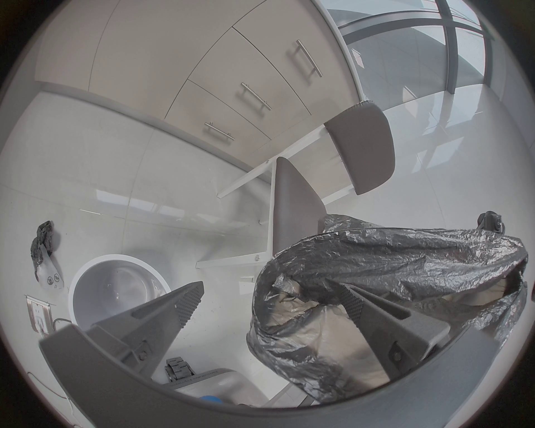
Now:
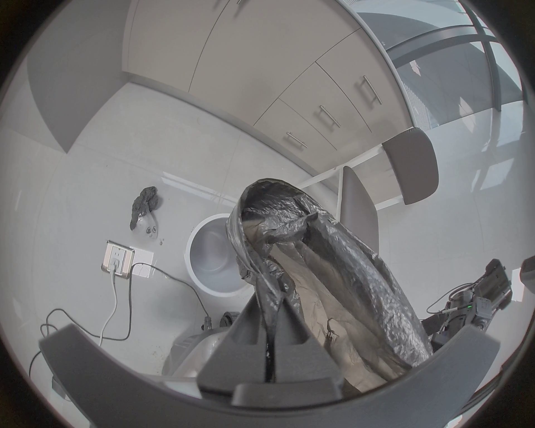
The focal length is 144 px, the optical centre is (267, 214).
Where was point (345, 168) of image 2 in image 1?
[279, 159]
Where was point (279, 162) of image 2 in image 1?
[205, 161]
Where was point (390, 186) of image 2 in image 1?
[337, 177]
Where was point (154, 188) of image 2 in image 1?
[49, 223]
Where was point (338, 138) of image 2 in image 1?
[270, 125]
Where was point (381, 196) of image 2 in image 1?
[327, 189]
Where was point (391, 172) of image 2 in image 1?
[337, 160]
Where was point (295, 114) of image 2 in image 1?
[212, 98]
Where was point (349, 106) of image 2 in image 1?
[281, 82]
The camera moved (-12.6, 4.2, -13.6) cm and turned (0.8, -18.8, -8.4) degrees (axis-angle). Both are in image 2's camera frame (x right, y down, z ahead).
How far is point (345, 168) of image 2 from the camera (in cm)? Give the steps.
Same point in image 1: (279, 159)
Lens distortion: too large to triangulate
Depth ≈ 56.2 cm
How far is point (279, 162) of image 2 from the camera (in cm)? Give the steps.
Same point in image 1: (205, 161)
Lens distortion: too large to triangulate
Depth ≈ 93.7 cm
